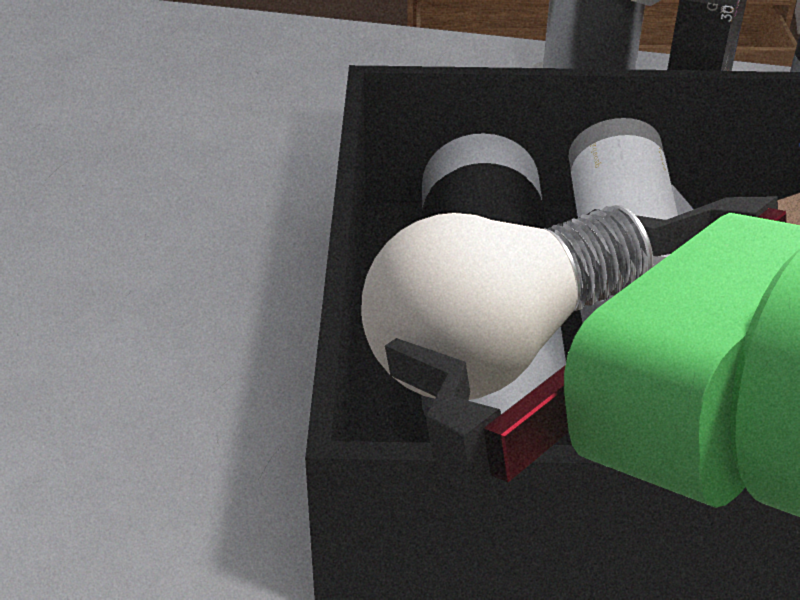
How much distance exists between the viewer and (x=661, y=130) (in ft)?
2.816

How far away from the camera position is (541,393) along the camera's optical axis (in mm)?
252

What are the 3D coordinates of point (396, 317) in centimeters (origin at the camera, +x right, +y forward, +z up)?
(-0.1, 28.9, -0.5)

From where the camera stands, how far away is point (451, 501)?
548mm

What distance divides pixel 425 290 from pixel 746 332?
0.084 m

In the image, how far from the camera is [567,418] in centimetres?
25.6

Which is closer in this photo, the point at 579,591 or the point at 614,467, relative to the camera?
the point at 614,467

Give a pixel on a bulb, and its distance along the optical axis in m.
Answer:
(496, 286), 0.286 m

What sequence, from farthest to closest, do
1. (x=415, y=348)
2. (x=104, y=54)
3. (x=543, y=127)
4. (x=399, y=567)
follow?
(x=104, y=54) > (x=543, y=127) > (x=399, y=567) > (x=415, y=348)

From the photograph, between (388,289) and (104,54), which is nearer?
(388,289)

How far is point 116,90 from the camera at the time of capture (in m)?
1.053

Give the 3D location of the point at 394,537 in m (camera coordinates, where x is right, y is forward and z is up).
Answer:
(-0.003, 0.566, -0.121)

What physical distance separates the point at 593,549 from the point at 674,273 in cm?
33.5

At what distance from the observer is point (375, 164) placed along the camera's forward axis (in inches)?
34.72

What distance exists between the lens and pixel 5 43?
3.699 ft

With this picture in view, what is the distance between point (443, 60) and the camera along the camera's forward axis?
1106mm

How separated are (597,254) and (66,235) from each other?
64.5 centimetres

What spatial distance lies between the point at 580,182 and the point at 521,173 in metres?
0.092
